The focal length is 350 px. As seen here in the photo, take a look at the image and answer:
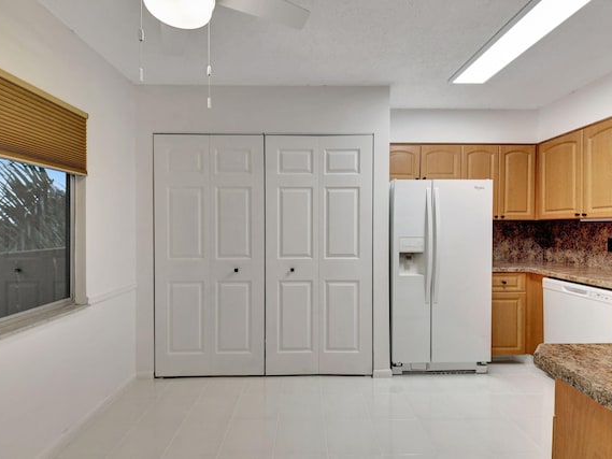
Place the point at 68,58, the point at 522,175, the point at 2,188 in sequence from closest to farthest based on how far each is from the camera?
the point at 2,188
the point at 68,58
the point at 522,175

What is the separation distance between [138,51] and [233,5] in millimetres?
1425

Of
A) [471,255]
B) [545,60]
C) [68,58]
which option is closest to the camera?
[68,58]

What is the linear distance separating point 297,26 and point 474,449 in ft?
8.08

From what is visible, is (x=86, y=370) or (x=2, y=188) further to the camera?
(x=86, y=370)

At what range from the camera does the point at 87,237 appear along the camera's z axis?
239 cm

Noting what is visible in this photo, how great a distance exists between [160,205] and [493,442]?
9.69ft

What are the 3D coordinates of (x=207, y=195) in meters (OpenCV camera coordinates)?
(-0.85, -0.29, 3.04)

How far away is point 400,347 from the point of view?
10.1 feet

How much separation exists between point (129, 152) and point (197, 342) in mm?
1700

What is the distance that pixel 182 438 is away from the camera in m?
2.21

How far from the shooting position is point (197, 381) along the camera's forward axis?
119 inches

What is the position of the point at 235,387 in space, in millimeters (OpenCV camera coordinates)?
(-579, 1293, 2903)

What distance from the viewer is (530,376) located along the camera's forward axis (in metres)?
3.07

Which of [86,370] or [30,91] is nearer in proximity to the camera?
[30,91]

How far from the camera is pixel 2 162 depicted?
5.84 ft

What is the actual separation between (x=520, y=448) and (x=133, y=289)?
2.97 m

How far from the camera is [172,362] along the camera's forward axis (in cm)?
306

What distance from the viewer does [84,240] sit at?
2357mm

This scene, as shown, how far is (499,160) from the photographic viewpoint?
12.0 feet

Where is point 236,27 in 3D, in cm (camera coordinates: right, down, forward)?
(-42, -122, 215)

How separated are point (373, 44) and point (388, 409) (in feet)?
8.32

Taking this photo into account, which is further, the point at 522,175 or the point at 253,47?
the point at 522,175
